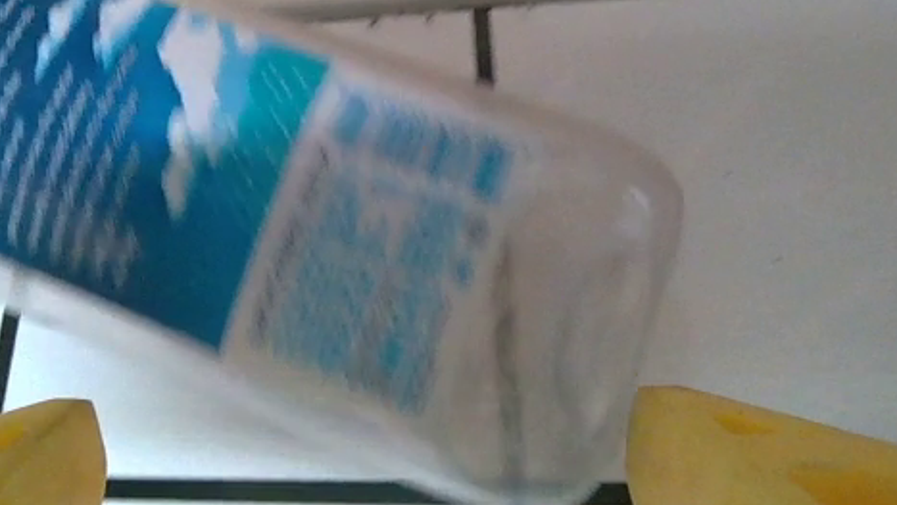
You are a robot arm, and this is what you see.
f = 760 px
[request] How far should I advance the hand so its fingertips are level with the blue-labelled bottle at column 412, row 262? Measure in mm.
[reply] 10 mm
